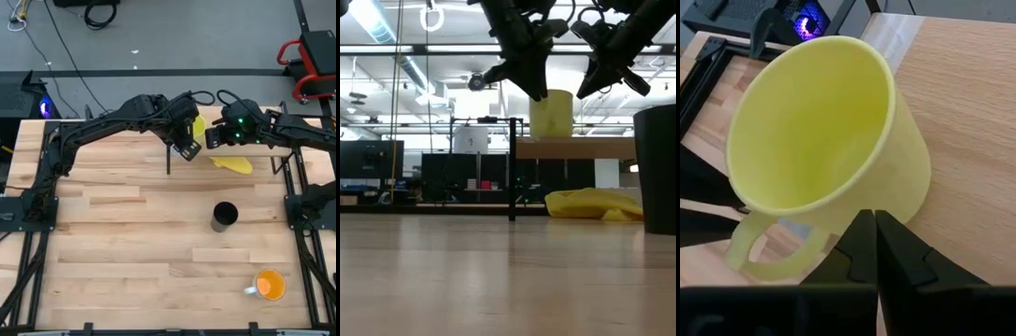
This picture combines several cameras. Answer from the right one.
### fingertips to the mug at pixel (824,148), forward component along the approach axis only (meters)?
Roughly 0.092 meters.

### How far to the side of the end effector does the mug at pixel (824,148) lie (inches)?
Approximately 1.1 inches left.

